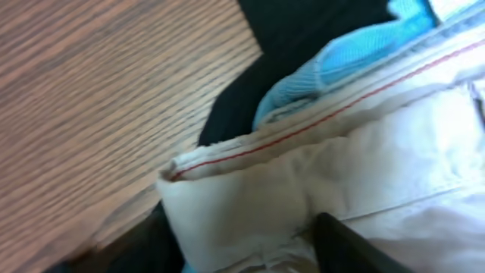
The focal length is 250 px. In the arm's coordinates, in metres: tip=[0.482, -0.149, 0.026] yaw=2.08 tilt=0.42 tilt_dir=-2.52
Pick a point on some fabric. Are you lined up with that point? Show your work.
Fabric: at (371, 42)
Spot straight below the gripper: (243, 201)
Error right in the image: about 0.055 m
Error up in the image: about 0.074 m
Image right, in the arm's axes = (cos(yaw), sin(yaw)) = (cos(2.08), sin(2.08)) = (-0.487, 0.873)
Image up, in the arm's axes = (-sin(yaw), cos(yaw)) = (-0.873, -0.487)
Move = error right * image right + error up * image up = 0.055 * (-0.487, 0.873) + 0.074 * (-0.873, -0.487) = (-0.091, 0.012) m
New position = tip + move = (0.482, -0.149) + (-0.091, 0.012) = (0.391, -0.137) m
Distance to move = sqrt((-0.091)^2 + 0.012^2) = 0.092 m
Lined up (within 0.02 m)? 0.092 >= 0.02, so no
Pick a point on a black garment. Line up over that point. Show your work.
Black garment: at (295, 25)
Spot straight below the gripper: (243, 201)
Error right in the image: about 0.027 m
Error up in the image: about 0.091 m
Image right, in the arm's axes = (cos(yaw), sin(yaw)) = (cos(2.08), sin(2.08)) = (-0.487, 0.873)
Image up, in the arm's axes = (-sin(yaw), cos(yaw)) = (-0.873, -0.487)
Move = error right * image right + error up * image up = 0.027 * (-0.487, 0.873) + 0.091 * (-0.873, -0.487) = (-0.093, -0.021) m
New position = tip + move = (0.482, -0.149) + (-0.093, -0.021) = (0.389, -0.170) m
Distance to move = sqrt((-0.093)^2 + (-0.021)^2) = 0.095 m
Already lined up (within 0.02 m)? 0.095 >= 0.02, so no
